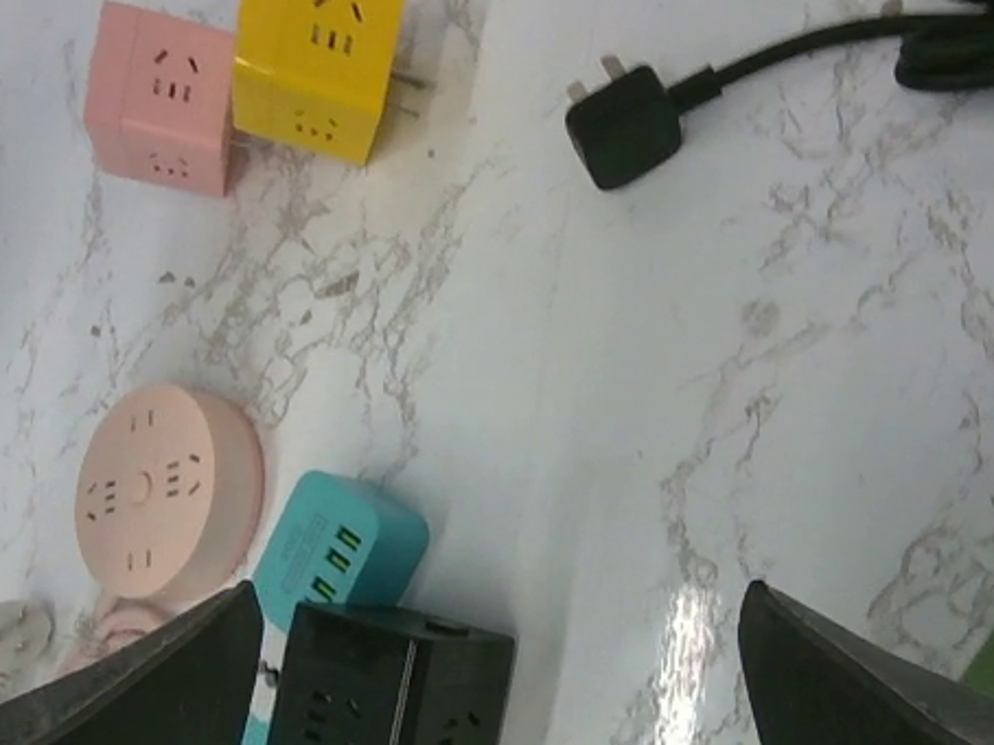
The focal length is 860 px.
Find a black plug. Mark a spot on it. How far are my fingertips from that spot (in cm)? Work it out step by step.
Where the fingertips would meet: pixel (497, 608), depth ≈ 14.9 cm
Black plug: pixel (627, 125), depth ≈ 28.5 cm
Forward = object depth - fingertip depth = 28.5 - 14.9 = 13.6 cm
Right of the fingertips ≈ 4.2 cm
Down from the fingertips ≈ -14.2 cm
Straight-line distance = √(forward² + right² + down²) = √(13.6² + 4.2² + (-14.2)²) = 20.1 cm
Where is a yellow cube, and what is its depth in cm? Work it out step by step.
Location: (320, 20)
Edges: (237, 41), (390, 68)
Size in pixels = √((390 - 237)² + (68 - 41)²) = 155 px
Physical size ≈ 5.8 cm
Depth = focal length · physical size / size in pixels = 860 · 5.8 / 155 = 32.2 cm
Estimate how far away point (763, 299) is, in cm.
28.4
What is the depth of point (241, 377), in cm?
41.1
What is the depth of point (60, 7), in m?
0.563
